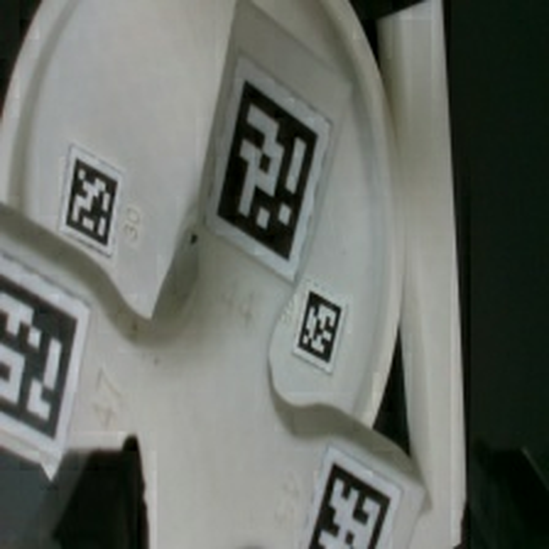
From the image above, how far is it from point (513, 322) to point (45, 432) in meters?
0.249

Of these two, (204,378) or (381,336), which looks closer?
(204,378)

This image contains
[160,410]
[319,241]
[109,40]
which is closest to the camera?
[160,410]

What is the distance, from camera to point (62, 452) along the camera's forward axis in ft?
0.327

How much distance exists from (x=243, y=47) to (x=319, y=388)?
0.507 ft

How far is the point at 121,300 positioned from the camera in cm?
10.2

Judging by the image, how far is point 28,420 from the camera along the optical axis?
97 mm

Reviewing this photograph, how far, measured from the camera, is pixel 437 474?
0.215 meters

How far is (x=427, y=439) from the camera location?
0.214 meters

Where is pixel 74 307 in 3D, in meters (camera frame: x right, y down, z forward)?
(-0.050, 0.005, 0.095)

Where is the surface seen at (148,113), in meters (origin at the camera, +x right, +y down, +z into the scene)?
(-0.064, -0.043, 0.191)

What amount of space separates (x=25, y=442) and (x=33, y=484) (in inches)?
5.58

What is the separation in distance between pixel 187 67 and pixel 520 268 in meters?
0.204

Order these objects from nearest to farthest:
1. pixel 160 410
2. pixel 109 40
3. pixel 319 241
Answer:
pixel 160 410, pixel 109 40, pixel 319 241

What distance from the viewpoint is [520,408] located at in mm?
251

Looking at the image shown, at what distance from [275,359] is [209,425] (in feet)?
0.386

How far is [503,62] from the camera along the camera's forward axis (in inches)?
8.42

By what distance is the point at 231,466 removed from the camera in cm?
10.6

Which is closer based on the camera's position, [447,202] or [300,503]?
[300,503]

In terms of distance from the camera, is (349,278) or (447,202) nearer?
(447,202)

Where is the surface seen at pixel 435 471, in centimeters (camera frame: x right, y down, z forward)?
(8.7, 6.3, 21.5)

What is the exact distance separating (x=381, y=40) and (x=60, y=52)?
0.154 metres

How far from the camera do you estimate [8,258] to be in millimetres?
91
